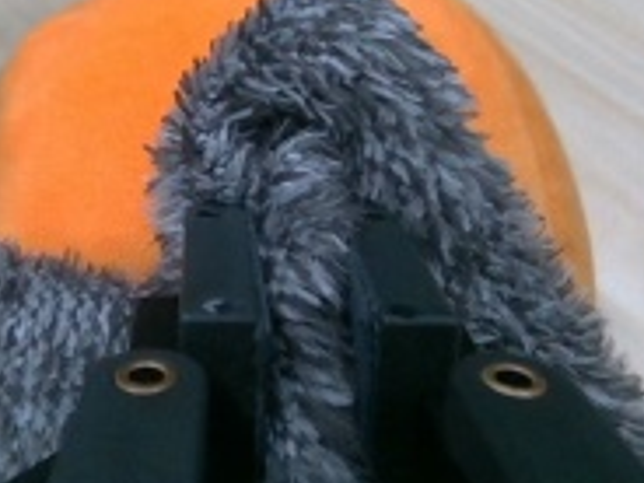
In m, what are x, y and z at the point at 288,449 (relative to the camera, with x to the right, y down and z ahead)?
(-0.004, 0.022, 0.081)

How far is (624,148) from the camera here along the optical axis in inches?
9.52

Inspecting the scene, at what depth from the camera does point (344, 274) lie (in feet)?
0.296

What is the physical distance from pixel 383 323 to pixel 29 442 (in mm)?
42

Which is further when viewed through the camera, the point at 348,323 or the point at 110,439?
the point at 348,323

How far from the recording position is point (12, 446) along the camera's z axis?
0.269 feet

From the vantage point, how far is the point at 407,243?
0.292ft

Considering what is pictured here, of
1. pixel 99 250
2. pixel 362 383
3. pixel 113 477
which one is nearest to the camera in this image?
pixel 113 477

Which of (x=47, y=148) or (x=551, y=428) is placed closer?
(x=551, y=428)

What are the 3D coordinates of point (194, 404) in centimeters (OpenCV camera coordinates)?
(-1.1, 1.4, 6.4)

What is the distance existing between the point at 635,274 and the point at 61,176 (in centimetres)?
15.8

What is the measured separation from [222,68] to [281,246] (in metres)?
0.029

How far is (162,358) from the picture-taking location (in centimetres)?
6.9

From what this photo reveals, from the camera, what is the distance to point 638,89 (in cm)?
25.8

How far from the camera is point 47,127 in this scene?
4.69 inches

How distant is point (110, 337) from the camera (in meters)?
0.090

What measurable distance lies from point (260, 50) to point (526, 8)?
208mm

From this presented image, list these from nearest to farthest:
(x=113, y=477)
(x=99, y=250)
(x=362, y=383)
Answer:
(x=113, y=477)
(x=362, y=383)
(x=99, y=250)

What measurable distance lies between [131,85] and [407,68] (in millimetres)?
45

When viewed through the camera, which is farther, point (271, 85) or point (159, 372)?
point (271, 85)

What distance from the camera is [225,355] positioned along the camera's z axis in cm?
7.3

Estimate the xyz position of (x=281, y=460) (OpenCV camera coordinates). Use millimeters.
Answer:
(-4, 23, 80)

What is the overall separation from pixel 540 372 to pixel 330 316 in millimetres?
24
